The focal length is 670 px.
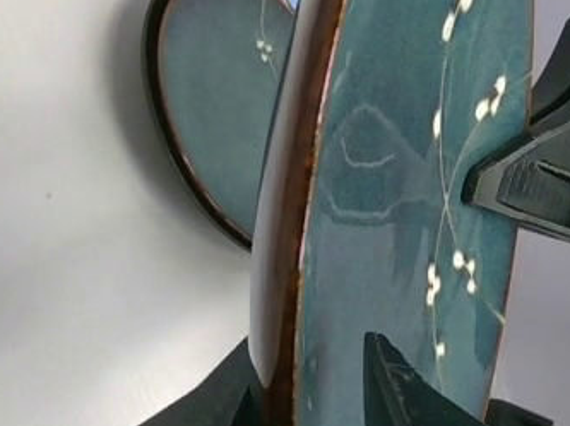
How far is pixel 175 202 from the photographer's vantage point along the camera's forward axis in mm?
457

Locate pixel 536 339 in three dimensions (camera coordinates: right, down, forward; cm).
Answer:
(30.0, 15.0, 77.5)

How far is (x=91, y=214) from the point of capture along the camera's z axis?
0.404 meters

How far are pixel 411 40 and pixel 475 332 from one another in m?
0.127

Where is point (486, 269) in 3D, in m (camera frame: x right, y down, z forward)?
(0.080, 0.022, 0.260)

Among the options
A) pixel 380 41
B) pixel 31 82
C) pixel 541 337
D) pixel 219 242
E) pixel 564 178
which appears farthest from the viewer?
pixel 541 337

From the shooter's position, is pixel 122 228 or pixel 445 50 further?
pixel 122 228

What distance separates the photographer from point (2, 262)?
1.159 feet

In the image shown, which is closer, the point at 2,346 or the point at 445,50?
the point at 445,50

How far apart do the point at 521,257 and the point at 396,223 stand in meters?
0.620

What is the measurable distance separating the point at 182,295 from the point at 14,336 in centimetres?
11.8

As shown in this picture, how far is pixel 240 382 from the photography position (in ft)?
0.359

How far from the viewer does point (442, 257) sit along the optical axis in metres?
0.231

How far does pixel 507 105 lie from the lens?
24.4 cm

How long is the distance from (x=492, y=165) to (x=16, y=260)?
24.9 centimetres

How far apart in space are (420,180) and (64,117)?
266 mm

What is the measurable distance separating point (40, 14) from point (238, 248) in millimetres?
198

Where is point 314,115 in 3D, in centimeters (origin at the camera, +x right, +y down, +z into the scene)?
(0.4, -1.3, 9.1)

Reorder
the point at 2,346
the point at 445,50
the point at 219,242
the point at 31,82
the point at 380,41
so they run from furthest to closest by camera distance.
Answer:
the point at 219,242 → the point at 31,82 → the point at 2,346 → the point at 445,50 → the point at 380,41

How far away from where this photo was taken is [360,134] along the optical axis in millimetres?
159

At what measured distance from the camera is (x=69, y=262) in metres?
0.383

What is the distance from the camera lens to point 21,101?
0.386 metres

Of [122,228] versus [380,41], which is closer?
[380,41]
